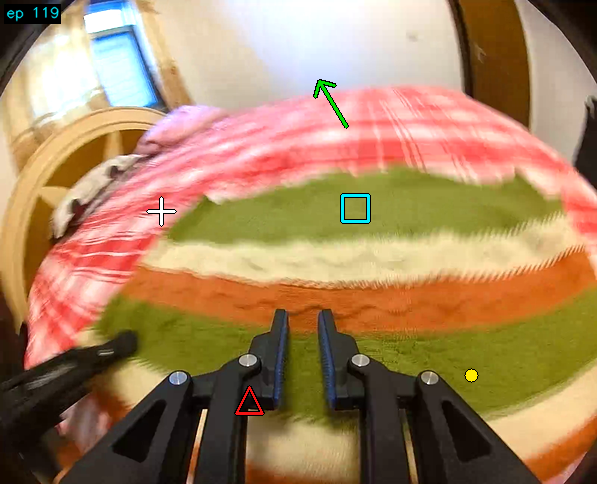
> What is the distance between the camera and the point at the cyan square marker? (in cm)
around 19.1 centimetres
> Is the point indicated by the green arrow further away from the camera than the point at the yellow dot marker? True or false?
true
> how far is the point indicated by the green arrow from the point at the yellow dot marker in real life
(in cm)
around 217.4 centimetres
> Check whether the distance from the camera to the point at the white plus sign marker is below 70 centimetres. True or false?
true
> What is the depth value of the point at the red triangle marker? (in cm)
around 6.3 centimetres
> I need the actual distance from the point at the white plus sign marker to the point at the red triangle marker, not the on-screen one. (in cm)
around 40.5 centimetres
